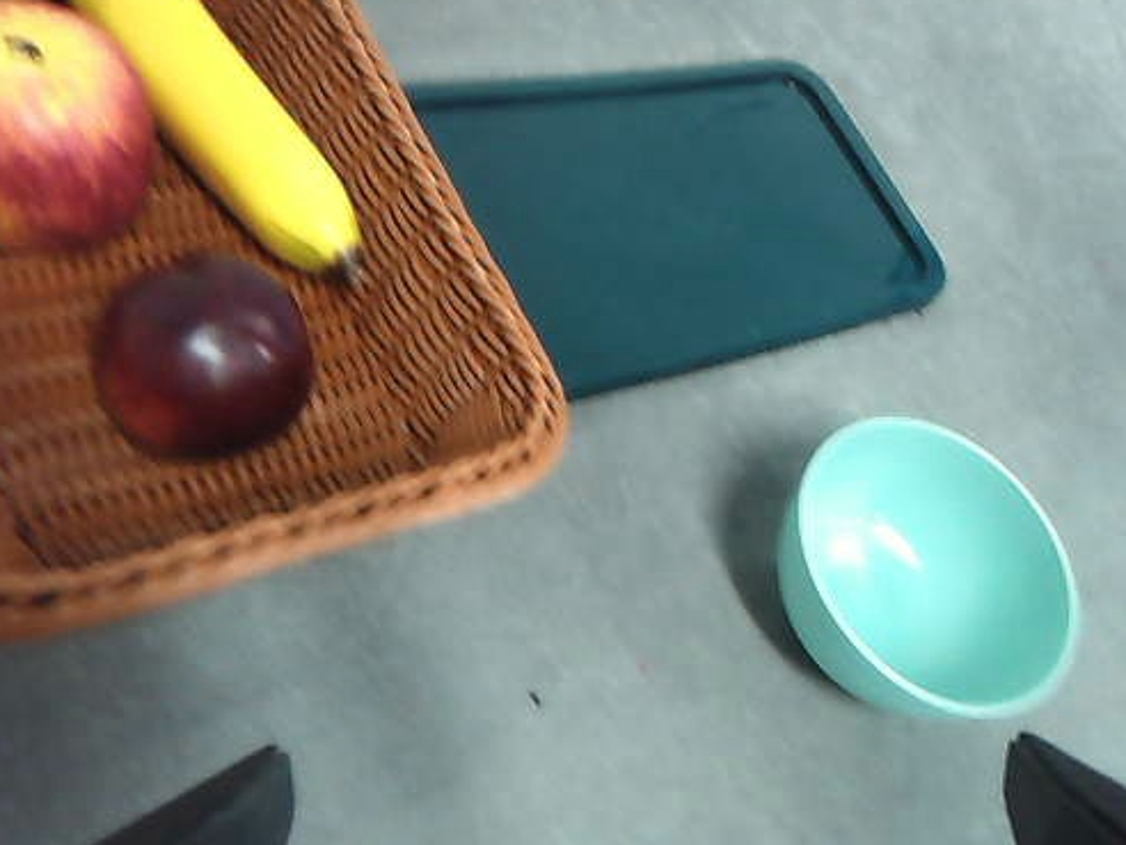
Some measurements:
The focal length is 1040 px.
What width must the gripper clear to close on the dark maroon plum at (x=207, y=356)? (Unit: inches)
2.5 inches wide.
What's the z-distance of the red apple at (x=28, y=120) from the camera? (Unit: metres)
About 0.304 metres from the camera.
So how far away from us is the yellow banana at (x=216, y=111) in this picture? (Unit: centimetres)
The yellow banana at (x=216, y=111) sits about 35.9 centimetres away.
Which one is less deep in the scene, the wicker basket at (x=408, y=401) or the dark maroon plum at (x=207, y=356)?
That's the dark maroon plum.
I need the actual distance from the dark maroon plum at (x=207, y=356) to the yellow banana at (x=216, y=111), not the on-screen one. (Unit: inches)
~4.5 inches
